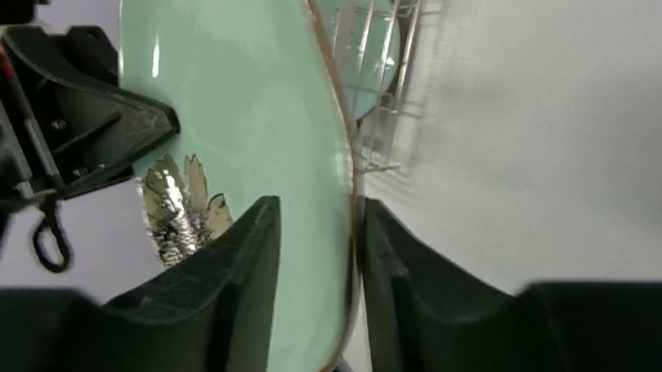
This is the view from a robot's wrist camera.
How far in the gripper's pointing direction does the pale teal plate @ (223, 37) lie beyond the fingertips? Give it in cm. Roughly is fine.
7 centimetres

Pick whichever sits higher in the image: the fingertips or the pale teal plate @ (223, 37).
the pale teal plate @ (223, 37)

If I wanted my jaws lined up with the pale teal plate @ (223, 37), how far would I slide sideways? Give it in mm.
left 36 millimetres

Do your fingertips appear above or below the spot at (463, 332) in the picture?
above

